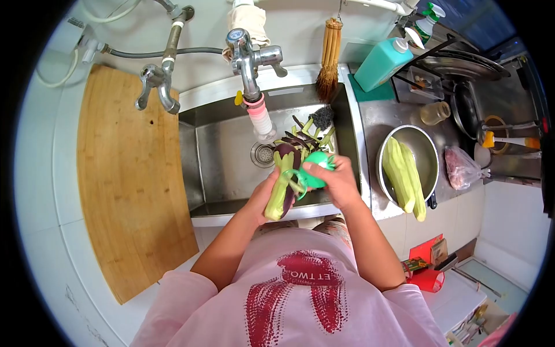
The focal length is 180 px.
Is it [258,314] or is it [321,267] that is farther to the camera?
[321,267]

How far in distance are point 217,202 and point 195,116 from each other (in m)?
0.38

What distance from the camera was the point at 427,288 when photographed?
0.83 meters

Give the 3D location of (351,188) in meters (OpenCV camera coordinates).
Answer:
(0.109, 0.024, 0.284)

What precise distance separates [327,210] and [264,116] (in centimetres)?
34.9

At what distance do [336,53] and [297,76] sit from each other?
0.18 meters

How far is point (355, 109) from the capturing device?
48.8 cm

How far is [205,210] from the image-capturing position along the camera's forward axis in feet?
2.30

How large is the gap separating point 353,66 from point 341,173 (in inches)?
16.71

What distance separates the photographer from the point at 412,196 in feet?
1.21

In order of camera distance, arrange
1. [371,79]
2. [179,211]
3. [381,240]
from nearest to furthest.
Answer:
[381,240] → [371,79] → [179,211]

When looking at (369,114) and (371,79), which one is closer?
(371,79)

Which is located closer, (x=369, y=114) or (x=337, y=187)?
(x=337, y=187)

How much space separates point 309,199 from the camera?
62.4 centimetres

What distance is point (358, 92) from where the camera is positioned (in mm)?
476

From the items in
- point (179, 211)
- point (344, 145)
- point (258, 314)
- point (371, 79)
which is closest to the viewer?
point (258, 314)

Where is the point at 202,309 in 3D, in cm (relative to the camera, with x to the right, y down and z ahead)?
(-11.1, 18.0, 16.5)

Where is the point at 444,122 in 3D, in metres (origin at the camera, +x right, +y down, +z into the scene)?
(0.660, -0.211, 0.493)

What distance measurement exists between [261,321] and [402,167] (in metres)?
0.46

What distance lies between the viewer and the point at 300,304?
194 mm

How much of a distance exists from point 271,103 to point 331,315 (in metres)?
0.66

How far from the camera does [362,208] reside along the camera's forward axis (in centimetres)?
28.5

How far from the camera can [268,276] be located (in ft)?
0.87
